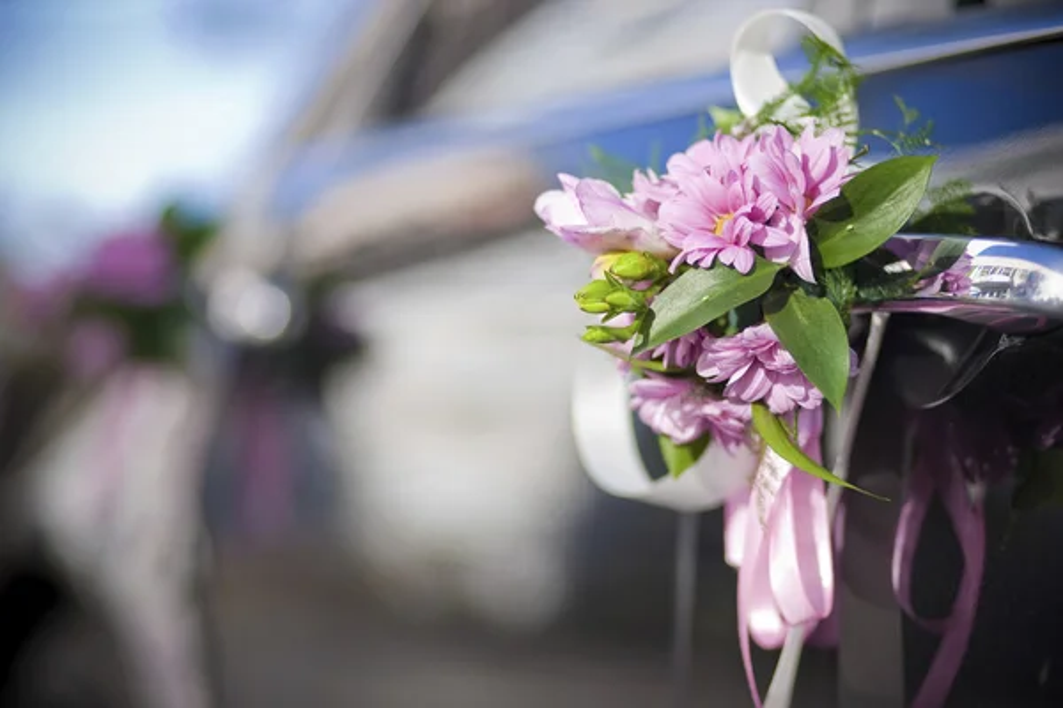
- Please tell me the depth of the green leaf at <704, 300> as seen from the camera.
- 682 millimeters
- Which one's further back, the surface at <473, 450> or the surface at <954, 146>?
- The surface at <473, 450>
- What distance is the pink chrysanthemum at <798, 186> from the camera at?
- 688 millimeters
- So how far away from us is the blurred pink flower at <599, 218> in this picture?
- 708 millimeters
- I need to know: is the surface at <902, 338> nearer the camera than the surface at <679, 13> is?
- Yes
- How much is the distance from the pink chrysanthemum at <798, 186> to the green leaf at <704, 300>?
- 54 millimeters
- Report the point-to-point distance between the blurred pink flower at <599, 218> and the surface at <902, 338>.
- 132 millimeters
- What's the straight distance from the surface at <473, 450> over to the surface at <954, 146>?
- 363 millimeters
